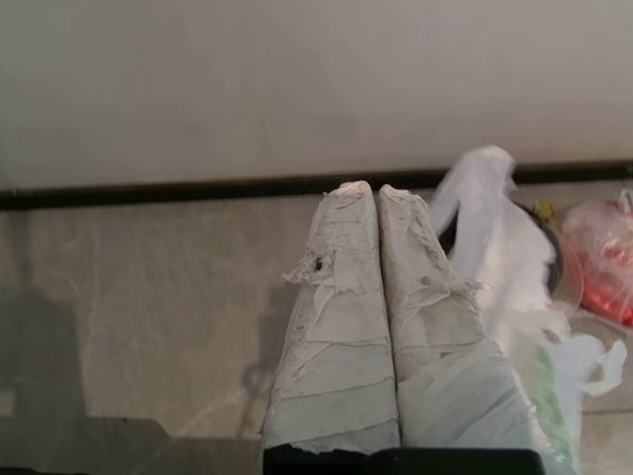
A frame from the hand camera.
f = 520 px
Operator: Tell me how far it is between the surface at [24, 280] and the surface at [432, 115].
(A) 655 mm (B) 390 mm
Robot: (A) 655 mm
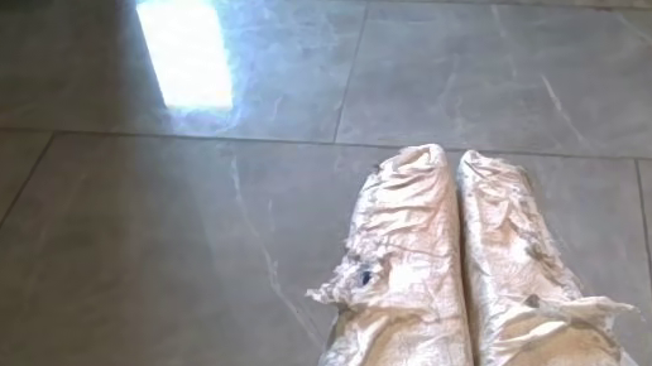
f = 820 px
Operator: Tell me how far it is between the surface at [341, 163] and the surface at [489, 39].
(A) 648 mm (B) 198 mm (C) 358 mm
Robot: (C) 358 mm
